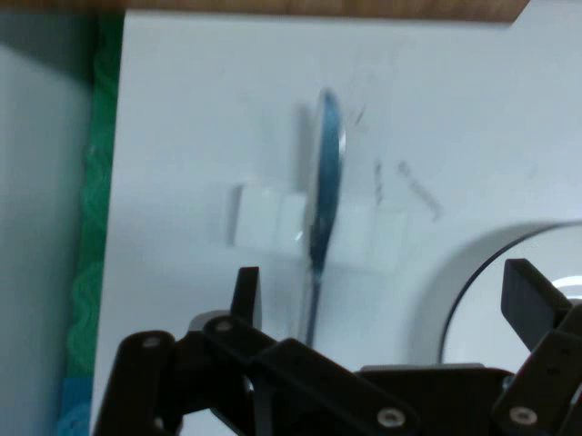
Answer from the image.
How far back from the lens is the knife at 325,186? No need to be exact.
34 centimeters
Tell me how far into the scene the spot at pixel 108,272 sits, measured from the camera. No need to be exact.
37 centimeters
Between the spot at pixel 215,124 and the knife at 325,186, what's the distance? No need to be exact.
9 centimeters
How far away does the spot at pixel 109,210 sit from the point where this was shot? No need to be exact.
37 centimeters
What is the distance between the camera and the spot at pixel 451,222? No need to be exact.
35 centimeters
